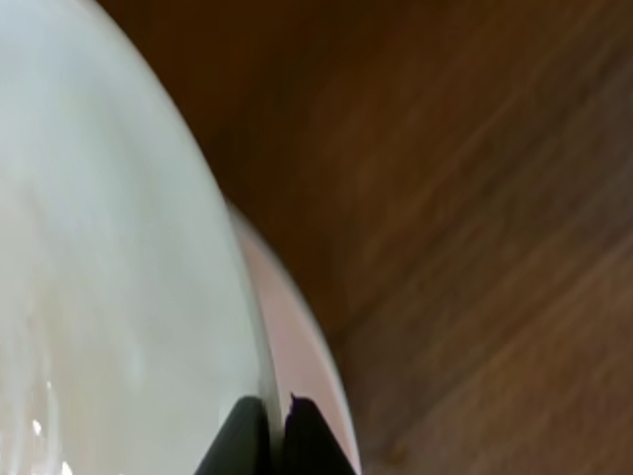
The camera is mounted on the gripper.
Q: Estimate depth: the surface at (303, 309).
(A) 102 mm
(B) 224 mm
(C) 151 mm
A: C
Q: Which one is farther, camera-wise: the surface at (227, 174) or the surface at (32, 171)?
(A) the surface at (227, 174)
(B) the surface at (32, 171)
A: A
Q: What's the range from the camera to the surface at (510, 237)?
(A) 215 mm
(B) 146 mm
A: B
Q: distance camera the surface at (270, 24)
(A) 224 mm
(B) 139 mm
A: B
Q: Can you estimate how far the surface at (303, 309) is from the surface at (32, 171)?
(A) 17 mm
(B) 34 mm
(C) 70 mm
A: C
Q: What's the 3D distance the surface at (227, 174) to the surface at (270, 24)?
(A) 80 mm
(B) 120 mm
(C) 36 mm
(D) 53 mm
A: C
